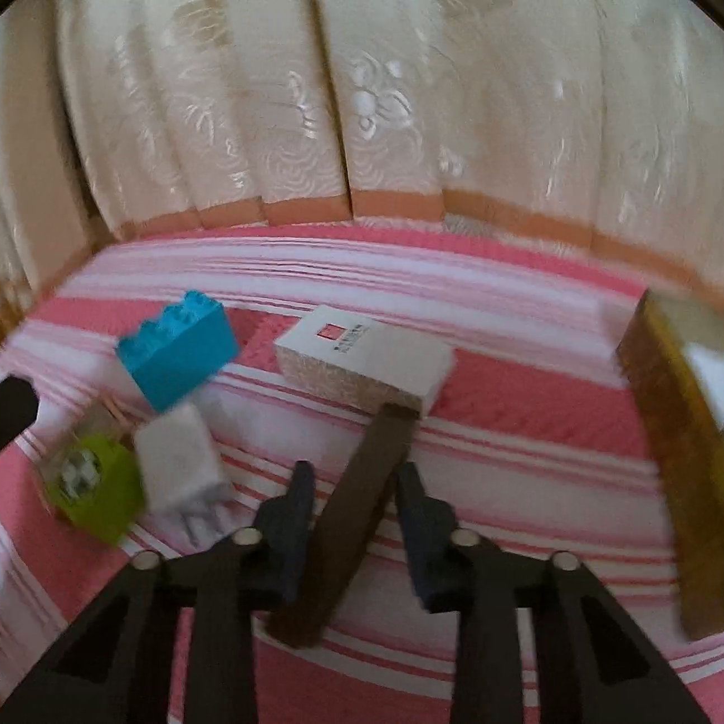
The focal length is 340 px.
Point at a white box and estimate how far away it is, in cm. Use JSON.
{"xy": [356, 360], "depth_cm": 15.3}
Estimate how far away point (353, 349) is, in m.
0.16
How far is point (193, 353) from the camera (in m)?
0.17
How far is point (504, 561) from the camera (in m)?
0.07
